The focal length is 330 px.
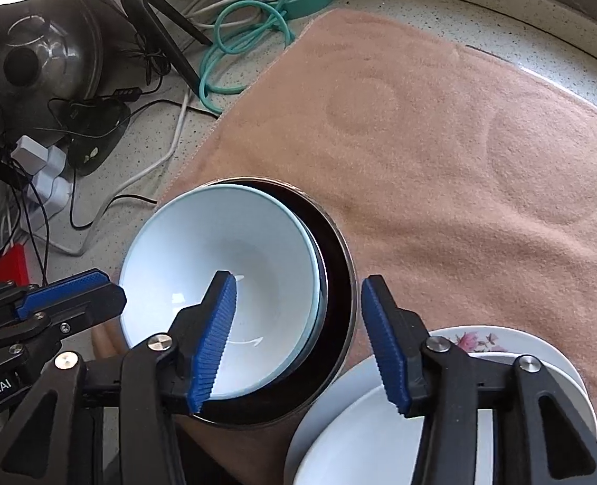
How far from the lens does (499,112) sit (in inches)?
8.64

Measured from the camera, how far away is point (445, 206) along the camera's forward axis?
0.702ft

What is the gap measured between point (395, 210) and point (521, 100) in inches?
6.32

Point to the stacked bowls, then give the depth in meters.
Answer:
(267, 278), 0.170 meters

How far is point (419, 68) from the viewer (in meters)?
0.253

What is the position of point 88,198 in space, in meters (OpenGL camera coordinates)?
(-0.293, 0.052, -0.385)

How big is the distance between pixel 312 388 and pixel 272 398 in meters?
0.022

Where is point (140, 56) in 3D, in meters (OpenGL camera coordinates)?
(-0.261, 0.295, -0.422)

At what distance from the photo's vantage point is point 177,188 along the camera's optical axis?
284mm

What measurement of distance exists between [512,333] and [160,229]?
0.699 feet

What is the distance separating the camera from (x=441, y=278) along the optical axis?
0.205 meters

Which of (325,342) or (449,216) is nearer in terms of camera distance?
(325,342)

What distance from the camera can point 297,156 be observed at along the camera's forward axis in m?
0.263

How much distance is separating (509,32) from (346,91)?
0.243 m

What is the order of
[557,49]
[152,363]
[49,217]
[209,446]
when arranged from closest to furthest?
1. [152,363]
2. [209,446]
3. [557,49]
4. [49,217]

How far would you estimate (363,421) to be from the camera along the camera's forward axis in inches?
5.97

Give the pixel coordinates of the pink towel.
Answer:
(479,160)

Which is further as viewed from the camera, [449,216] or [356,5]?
[356,5]

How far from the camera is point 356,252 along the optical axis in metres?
0.229
